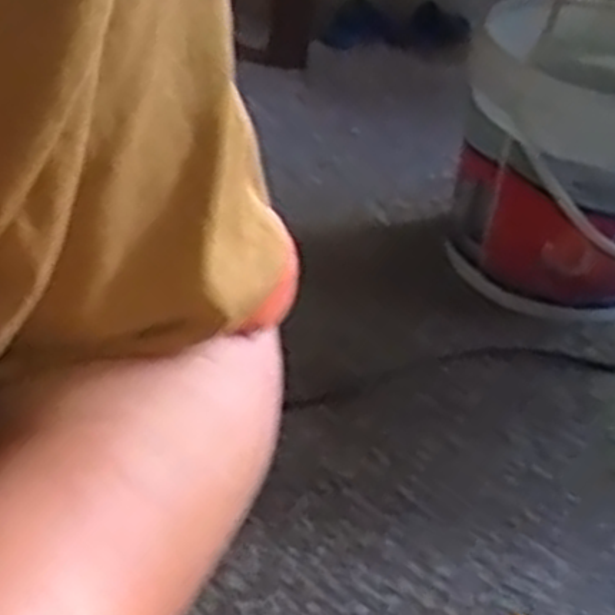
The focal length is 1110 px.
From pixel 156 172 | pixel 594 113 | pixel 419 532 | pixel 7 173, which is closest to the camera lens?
pixel 7 173

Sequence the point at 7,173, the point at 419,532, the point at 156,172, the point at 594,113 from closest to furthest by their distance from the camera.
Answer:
1. the point at 7,173
2. the point at 156,172
3. the point at 419,532
4. the point at 594,113

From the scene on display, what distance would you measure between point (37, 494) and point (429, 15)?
220.3 cm

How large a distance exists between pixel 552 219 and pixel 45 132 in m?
1.15

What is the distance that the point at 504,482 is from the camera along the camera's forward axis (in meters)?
1.14

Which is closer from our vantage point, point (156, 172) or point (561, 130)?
point (156, 172)

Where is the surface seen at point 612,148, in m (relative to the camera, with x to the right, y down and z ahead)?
(0.336, -0.175, 1.232)

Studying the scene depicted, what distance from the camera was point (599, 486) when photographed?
1138mm

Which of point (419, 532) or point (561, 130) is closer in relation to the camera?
point (419, 532)

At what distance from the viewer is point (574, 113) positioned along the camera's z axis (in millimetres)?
1234

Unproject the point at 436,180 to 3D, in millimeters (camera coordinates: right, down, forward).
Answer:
(201, -197, 1733)

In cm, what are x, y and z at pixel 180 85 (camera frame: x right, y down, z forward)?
(-2.7, -4.7, 23.7)

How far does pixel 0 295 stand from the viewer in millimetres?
222

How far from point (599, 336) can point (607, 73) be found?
0.37m

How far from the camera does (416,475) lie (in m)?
1.11

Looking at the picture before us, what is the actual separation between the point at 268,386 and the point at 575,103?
1010 millimetres

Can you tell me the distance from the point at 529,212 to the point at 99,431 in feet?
3.66

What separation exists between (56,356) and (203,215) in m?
0.05

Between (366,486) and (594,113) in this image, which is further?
(594,113)

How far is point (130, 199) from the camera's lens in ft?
0.79

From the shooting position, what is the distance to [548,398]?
1.27 metres

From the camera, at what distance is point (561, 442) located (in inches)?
47.02

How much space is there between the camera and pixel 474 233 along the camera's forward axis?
1.39 metres
